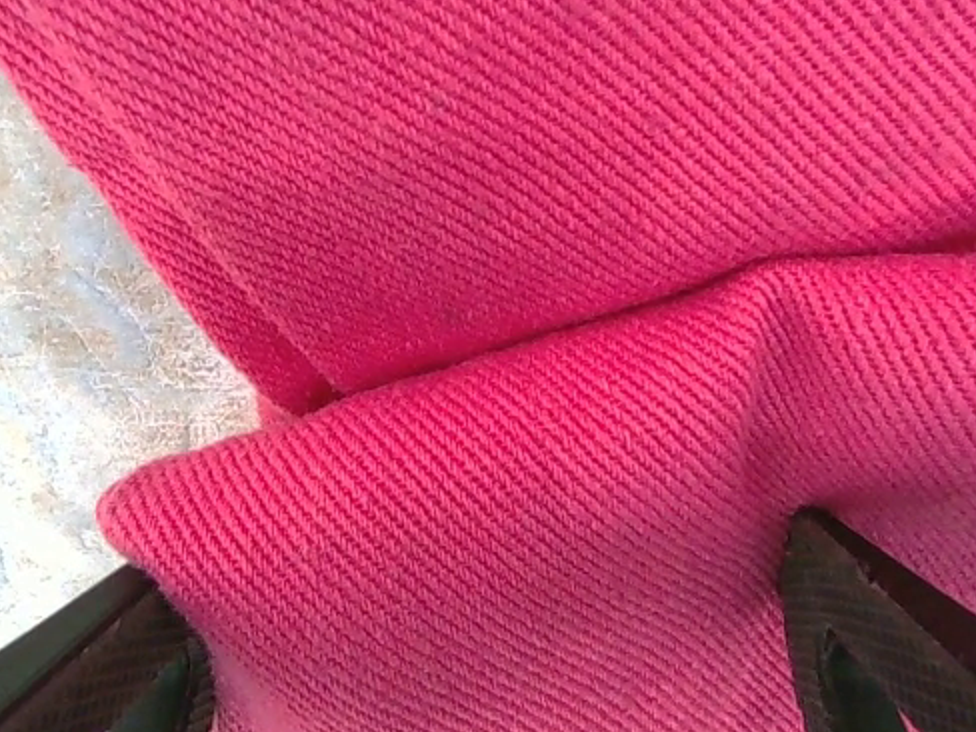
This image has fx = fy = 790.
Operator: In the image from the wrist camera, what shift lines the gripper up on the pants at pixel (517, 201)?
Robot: Jog 0.001 meters right and 0.044 meters up.
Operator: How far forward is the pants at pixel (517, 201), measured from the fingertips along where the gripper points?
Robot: Still 0.006 meters.
